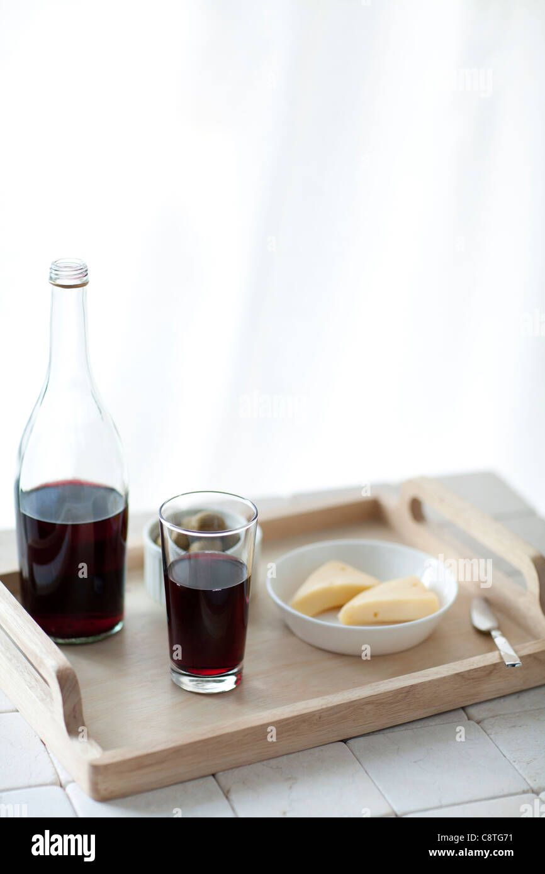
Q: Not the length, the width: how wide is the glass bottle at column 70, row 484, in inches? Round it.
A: 3 in
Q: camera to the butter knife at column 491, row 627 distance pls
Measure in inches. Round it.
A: 44 in
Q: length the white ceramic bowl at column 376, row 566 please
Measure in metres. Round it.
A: 0.15 m
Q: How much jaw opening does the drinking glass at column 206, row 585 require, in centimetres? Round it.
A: 6 cm
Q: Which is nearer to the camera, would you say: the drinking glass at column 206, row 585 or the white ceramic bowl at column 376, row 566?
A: the drinking glass
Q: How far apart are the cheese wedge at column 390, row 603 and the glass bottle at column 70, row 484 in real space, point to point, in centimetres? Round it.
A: 26 cm
